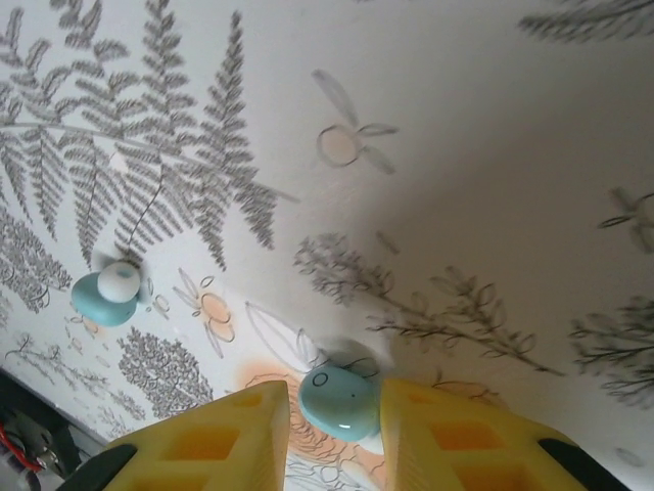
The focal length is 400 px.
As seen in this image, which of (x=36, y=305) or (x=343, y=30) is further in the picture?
(x=36, y=305)

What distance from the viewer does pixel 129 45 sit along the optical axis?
0.089 meters

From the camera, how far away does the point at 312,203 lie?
0.280 ft

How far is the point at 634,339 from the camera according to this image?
67 millimetres

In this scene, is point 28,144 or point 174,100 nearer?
point 174,100

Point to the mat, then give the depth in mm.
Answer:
(491, 153), 65 mm

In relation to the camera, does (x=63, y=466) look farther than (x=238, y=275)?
Yes

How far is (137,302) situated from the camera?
13.9 cm

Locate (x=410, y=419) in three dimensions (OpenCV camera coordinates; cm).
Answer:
(1.4, 3.1, 7.0)

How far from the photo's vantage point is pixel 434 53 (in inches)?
2.43

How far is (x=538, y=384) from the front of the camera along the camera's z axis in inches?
3.15

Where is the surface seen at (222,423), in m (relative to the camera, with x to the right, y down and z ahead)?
(-0.019, 0.032, 0.071)

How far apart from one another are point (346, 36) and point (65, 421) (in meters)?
0.287

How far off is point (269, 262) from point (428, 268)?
0.040m

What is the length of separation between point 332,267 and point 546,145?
1.92 inches

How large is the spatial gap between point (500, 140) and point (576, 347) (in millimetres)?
41

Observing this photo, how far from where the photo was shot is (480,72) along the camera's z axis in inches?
2.36

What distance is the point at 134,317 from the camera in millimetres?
145
